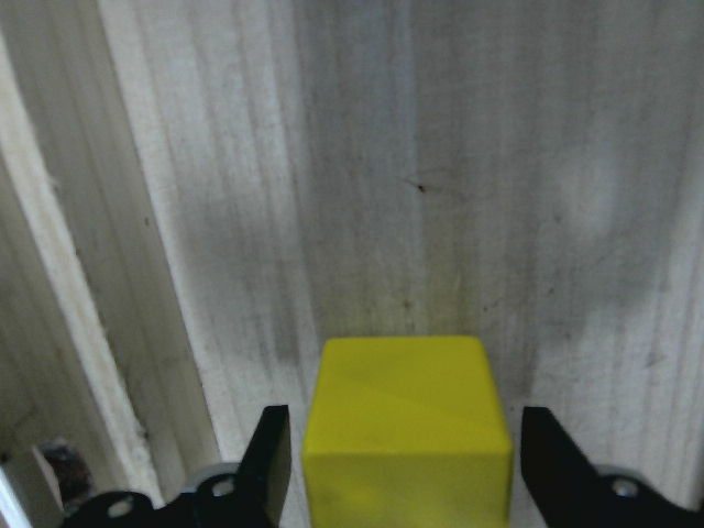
Input: How far is pixel (300, 498) from pixel (394, 383)? Report lengths in inches.
Output: about 3.4 inches
Input: From where this photo was taken, how far away is pixel (616, 146)? Report lengths in inches.
Output: about 5.3 inches
Input: Under 9 inches from the camera, pixel (394, 383)?
Output: yes
Input: Work out how far pixel (397, 273) is from pixel (485, 58). Report lengths in inches.
Output: about 2.5 inches
Input: What's the z-distance of pixel (397, 273) from the camera? Report lengths in inches.
Output: about 6.0 inches
Input: How far do you reckon pixel (616, 146) is from pixel (646, 140)? Report lengths in inches.
Output: about 0.3 inches
Input: Quick one: depth of pixel (485, 58)? Report lengths in inches.
Output: about 5.0 inches
